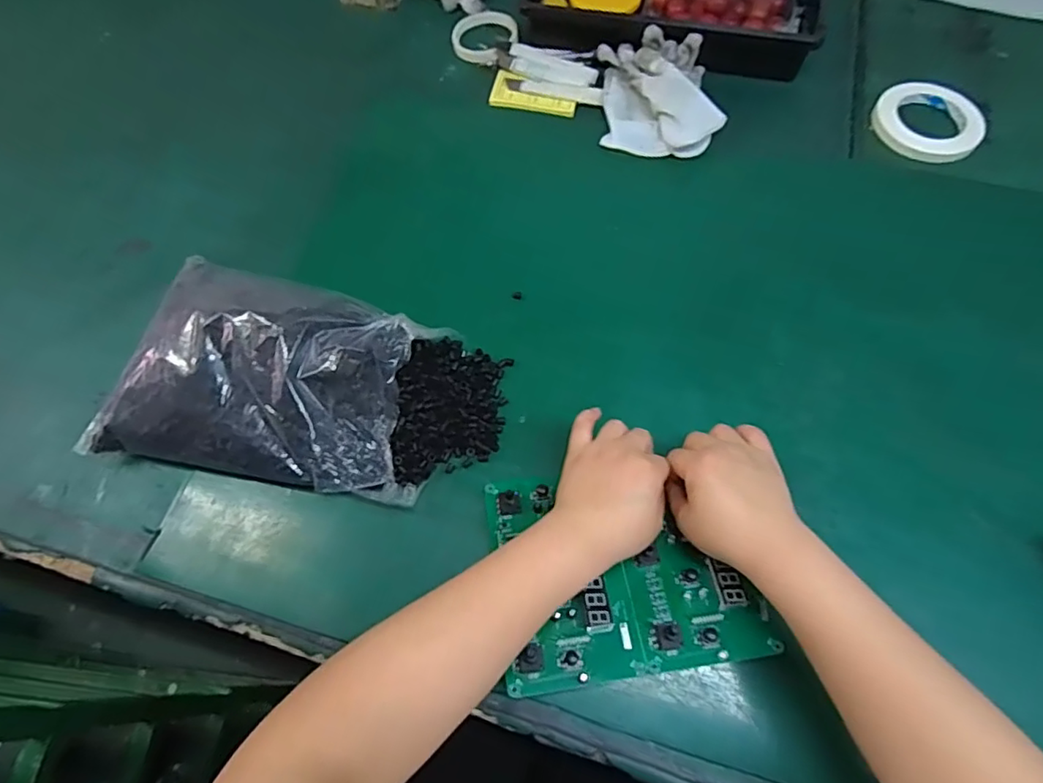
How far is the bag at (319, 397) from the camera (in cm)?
49.7
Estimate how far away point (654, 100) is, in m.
0.65
